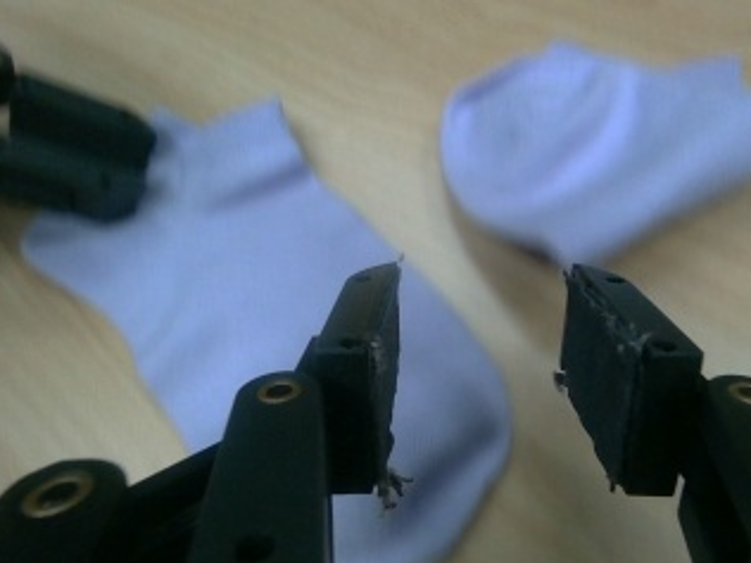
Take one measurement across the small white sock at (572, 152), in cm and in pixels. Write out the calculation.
Real size ~ 9.8 cm
Opposite edges: (465, 206), (739, 69)
Size in the image = sqrt((739 - 465)**2 + (206 - 69)**2) = 306 px
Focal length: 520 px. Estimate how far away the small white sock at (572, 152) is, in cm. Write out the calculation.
Distance = focal length * real size / size in the image = 520 * 9.8 / 306 = 16.7 cm
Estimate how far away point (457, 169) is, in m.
0.174
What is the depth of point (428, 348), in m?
0.149
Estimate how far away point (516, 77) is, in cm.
18.5
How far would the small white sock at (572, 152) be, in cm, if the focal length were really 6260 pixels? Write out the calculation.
Distance = focal length * real size / size in the image = 6260 * 9.8 / 306 = 200.5 cm
